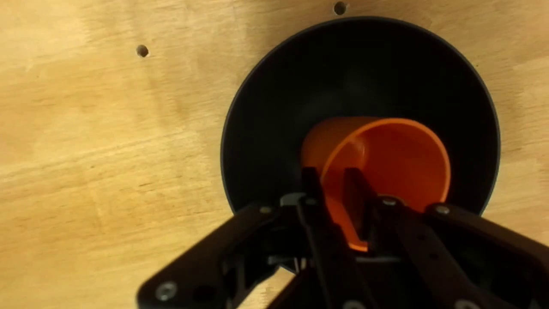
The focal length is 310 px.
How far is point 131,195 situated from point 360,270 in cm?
24.2

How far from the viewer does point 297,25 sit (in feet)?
0.804

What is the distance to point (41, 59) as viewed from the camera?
260 mm

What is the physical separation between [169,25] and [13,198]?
0.692 feet

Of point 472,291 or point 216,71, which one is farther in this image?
point 216,71

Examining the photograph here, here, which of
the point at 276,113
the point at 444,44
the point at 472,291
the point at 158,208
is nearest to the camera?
the point at 472,291

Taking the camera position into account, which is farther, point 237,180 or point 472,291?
point 237,180

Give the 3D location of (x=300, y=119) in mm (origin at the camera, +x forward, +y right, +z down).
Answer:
(255, 20, -29)

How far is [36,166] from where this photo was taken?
278mm

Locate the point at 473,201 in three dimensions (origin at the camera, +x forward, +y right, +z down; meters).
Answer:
(0.201, 0.126, 0.029)

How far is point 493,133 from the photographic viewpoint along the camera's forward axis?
0.190m

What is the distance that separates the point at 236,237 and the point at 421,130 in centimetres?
11.6

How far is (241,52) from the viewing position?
25.1cm

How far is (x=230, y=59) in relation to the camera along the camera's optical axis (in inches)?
9.94

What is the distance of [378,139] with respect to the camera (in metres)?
0.220

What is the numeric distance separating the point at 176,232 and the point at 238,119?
0.136 meters

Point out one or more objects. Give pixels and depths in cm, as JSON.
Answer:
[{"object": "bowl", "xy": [348, 72], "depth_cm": 23.9}, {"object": "cup", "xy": [398, 158], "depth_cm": 20.3}]

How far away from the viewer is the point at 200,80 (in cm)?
25.7
